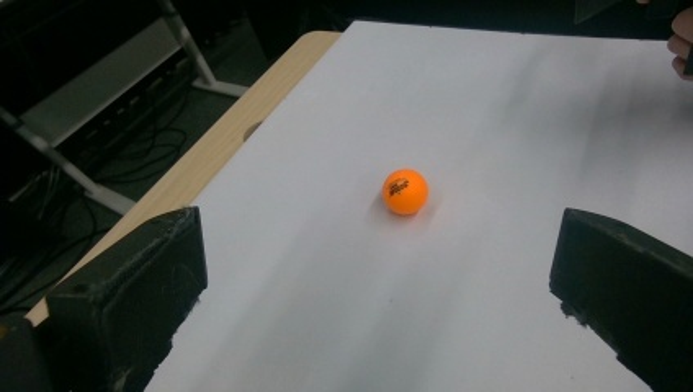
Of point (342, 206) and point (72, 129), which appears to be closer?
point (342, 206)

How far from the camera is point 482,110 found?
1.277 feet

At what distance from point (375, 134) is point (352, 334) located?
218 millimetres

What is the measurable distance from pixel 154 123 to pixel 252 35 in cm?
80.1

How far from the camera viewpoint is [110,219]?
55.07 inches

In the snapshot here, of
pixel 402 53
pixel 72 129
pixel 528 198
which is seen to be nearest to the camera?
pixel 528 198

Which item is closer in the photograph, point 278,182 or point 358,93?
point 278,182

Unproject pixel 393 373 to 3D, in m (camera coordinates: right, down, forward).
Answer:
(0.033, 0.126, 0.251)

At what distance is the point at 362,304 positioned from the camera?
0.937 feet

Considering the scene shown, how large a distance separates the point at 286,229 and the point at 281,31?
1.28 meters

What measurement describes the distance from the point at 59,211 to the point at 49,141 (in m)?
0.32

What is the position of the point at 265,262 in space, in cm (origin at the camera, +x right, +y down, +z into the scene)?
(-7.5, 6.1, 32.8)

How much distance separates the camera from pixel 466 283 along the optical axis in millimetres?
279

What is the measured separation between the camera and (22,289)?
4.165 ft

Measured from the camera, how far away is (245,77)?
6.081ft

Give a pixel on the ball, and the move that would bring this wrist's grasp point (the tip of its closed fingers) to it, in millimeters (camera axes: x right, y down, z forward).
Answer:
(404, 191), offset (39, -11, 186)

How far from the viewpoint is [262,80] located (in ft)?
1.82

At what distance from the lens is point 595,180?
0.31 metres
